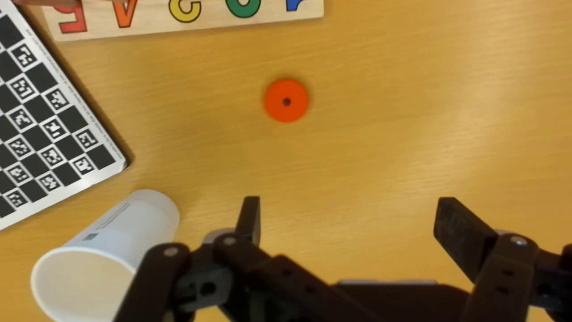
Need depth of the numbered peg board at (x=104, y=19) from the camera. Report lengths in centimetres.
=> Estimated at 25.2 cm.
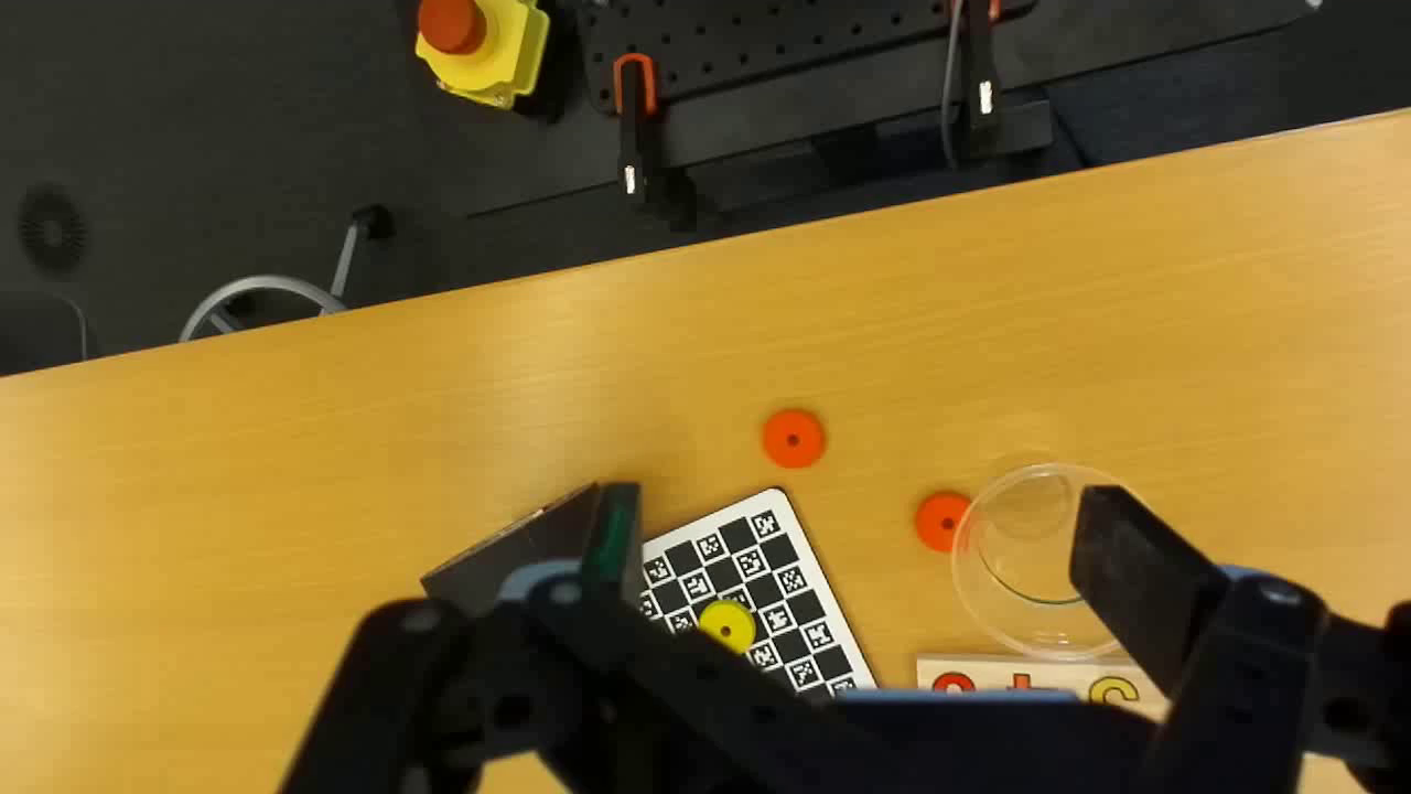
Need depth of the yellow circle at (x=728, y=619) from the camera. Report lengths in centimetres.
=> Estimated at 52.5 cm.
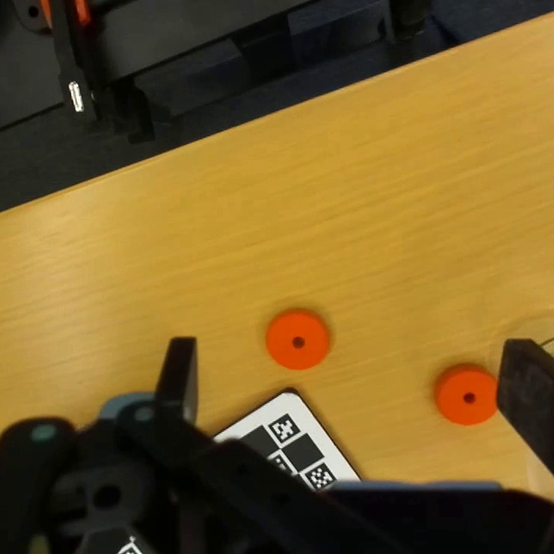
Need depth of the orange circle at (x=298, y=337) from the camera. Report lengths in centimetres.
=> Estimated at 34.1 cm.
